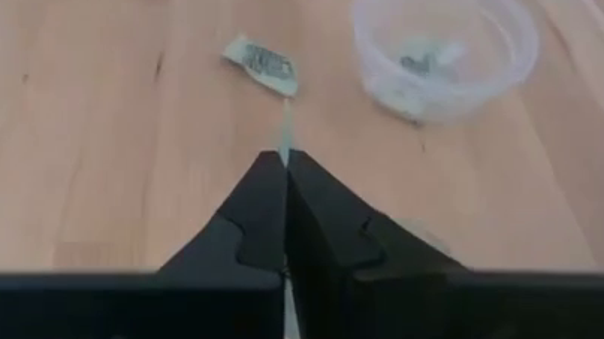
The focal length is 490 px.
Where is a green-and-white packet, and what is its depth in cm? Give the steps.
Location: (269, 67)
Opposite edges: (226, 47), (297, 82)
Apparent size = √((297 − 226)² + (82 − 47)²) = 79 px
Physical size ≈ 5.6 cm
Depth = focal length × physical size / apparent size = 490 × 5.6 / 79 = 34.7 cm
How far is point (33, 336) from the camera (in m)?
0.035
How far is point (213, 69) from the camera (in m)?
0.328
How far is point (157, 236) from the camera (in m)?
0.256
